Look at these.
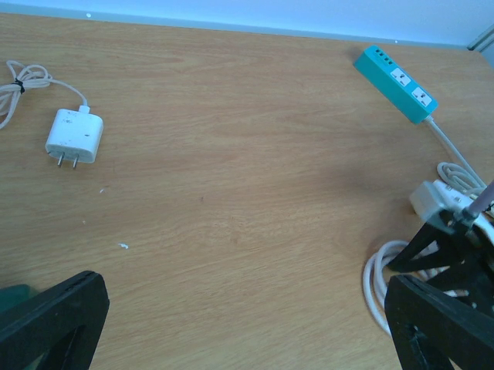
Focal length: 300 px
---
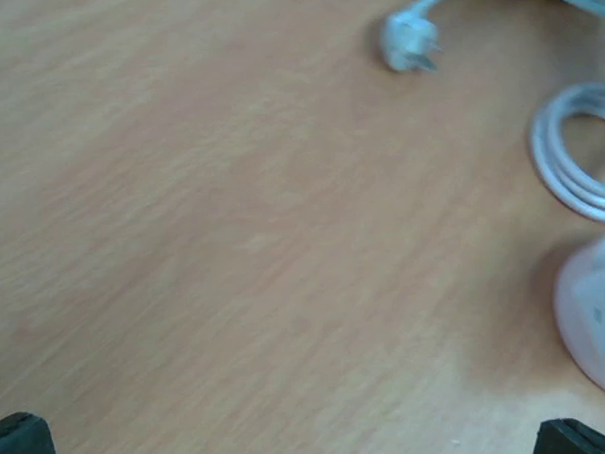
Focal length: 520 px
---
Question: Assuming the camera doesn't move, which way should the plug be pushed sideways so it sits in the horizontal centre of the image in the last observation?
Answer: Left

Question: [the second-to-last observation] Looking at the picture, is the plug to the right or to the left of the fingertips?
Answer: Left

